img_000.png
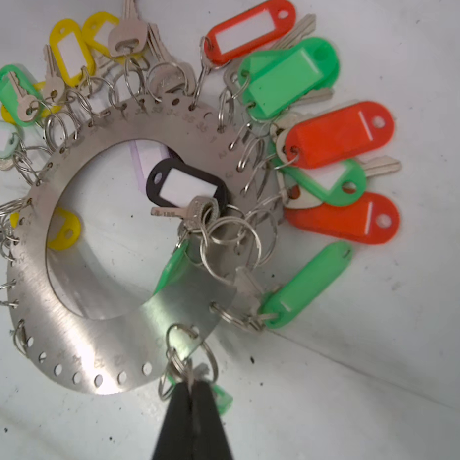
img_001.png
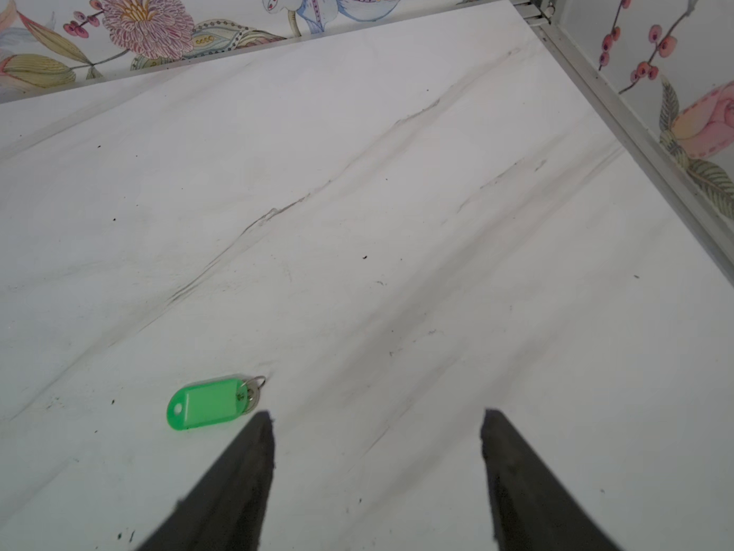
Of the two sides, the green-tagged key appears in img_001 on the left.
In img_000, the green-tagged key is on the right.
